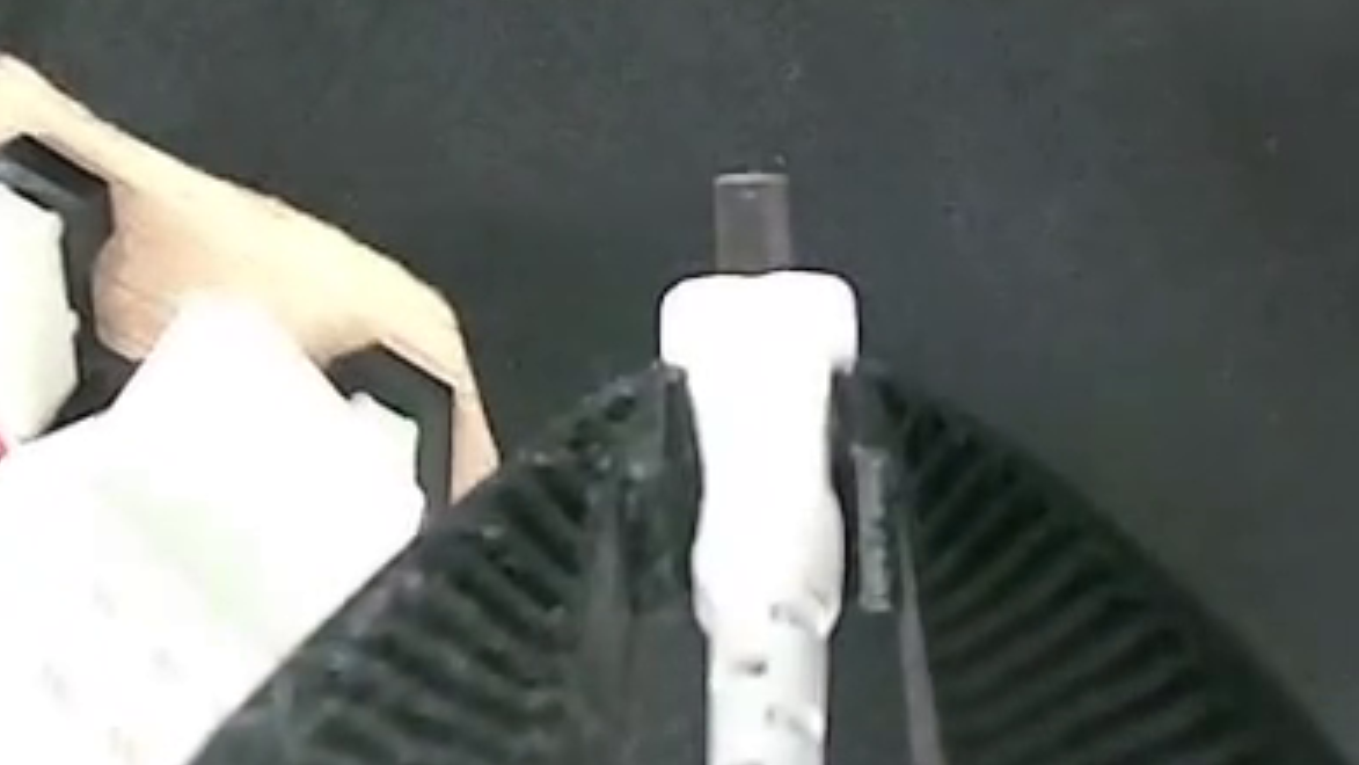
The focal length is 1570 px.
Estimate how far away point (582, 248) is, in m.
0.21
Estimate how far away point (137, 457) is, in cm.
19.7
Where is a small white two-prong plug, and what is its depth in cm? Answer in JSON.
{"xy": [759, 339], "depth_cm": 13.7}
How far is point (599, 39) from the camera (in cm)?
20.1
